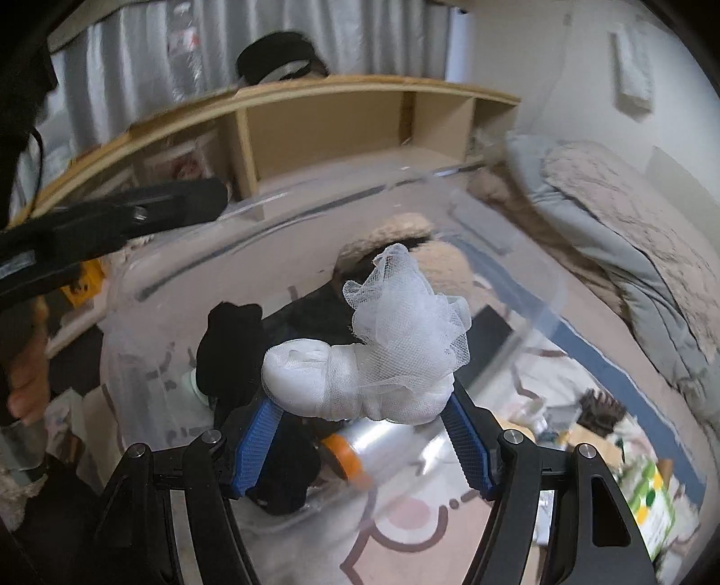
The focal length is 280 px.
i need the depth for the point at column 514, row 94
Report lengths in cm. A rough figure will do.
74
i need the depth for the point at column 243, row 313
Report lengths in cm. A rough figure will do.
27
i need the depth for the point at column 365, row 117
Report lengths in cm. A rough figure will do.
76
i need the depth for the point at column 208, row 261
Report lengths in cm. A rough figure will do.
50
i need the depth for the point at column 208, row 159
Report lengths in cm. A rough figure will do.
43
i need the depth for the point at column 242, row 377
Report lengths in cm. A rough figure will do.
23
